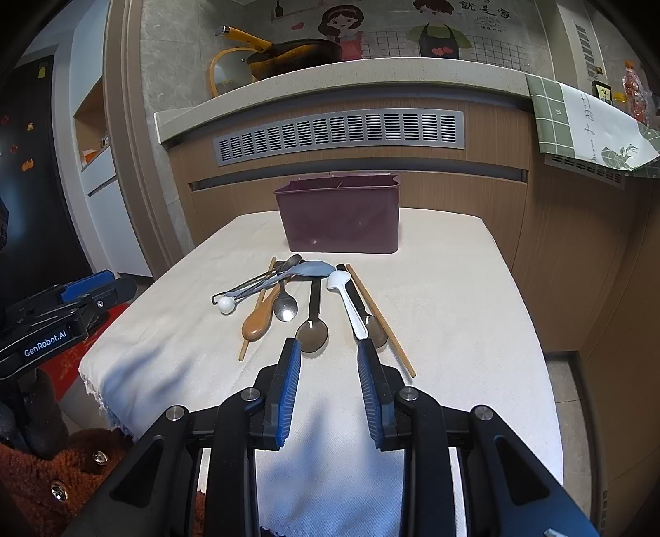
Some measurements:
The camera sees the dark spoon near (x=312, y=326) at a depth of 0.255 meters.
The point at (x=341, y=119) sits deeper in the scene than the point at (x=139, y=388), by 0.245 meters.
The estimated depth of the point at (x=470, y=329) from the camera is 0.230 meters.
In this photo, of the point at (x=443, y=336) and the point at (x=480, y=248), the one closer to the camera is the point at (x=443, y=336).
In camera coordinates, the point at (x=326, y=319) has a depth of 0.273 meters.
